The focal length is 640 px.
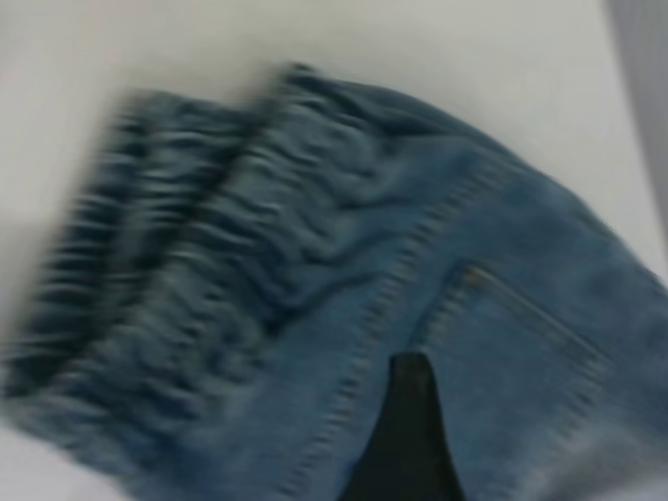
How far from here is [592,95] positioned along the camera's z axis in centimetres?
40.9

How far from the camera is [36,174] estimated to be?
0.19 metres

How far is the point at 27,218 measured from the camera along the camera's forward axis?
195mm

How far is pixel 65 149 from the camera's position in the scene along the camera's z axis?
7.81 inches

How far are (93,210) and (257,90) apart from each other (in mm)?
75

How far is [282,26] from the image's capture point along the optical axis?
9.53 inches

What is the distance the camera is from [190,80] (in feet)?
0.73

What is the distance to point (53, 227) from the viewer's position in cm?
20.1

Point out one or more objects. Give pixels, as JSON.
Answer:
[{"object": "waistband", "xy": [240, 252]}]

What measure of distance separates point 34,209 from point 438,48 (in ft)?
0.64

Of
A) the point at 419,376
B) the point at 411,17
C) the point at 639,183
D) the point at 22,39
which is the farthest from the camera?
the point at 639,183

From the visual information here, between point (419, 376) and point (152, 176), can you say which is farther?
point (152, 176)

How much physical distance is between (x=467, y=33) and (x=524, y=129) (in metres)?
0.07

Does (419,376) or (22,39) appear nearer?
(419,376)

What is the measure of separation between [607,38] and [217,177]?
298 millimetres

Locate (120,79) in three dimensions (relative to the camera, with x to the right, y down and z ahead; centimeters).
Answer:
(-7.0, -5.7, 20.5)

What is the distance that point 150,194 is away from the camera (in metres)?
0.23

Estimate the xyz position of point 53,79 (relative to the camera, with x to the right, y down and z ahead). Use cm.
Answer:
(-8.6, -5.3, 19.3)
